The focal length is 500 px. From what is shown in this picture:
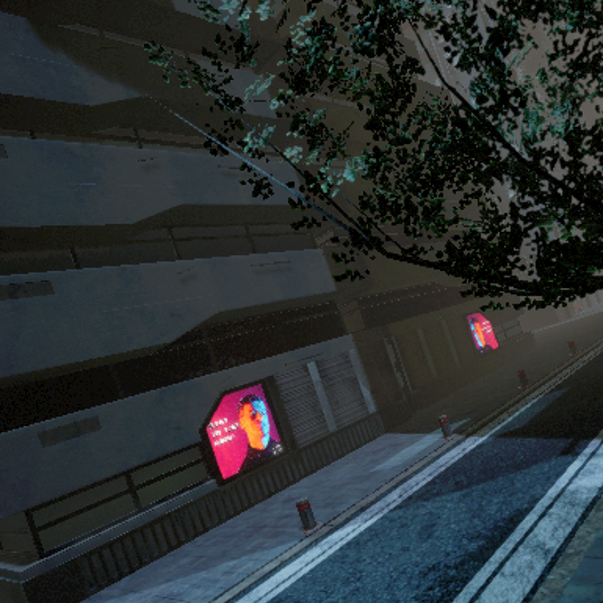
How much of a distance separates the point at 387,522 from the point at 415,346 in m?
12.1

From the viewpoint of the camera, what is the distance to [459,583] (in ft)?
16.6

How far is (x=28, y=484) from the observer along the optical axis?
9.71 m

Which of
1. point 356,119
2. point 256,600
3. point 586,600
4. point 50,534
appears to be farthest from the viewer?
point 356,119

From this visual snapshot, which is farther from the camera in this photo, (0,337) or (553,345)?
(553,345)

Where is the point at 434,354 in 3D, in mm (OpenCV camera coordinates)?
(5514, 2246, 19956)

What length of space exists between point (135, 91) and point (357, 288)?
877 centimetres

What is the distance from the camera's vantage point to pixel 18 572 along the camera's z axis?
30.4 ft

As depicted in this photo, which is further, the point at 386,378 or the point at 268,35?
the point at 268,35

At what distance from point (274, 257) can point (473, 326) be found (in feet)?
38.1

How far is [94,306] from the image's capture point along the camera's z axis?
1170 centimetres

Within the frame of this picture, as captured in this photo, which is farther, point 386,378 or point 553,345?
point 553,345

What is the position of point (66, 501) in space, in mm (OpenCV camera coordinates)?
(-4684, 4100, 10275)

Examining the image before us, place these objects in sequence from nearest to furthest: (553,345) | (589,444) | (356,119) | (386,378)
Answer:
(589,444) < (386,378) < (356,119) < (553,345)

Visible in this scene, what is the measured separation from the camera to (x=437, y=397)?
757 inches

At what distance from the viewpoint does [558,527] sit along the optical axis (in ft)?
18.0

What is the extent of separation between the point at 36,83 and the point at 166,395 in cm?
759

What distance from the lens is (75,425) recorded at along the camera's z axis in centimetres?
1063

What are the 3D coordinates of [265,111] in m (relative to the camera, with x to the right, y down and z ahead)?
(-1.04, -6.01, 17.40)

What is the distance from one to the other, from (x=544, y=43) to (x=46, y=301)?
65625mm

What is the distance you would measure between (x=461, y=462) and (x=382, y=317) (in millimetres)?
11495

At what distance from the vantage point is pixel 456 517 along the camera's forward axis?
22.7 feet

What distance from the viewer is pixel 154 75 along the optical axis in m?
15.0
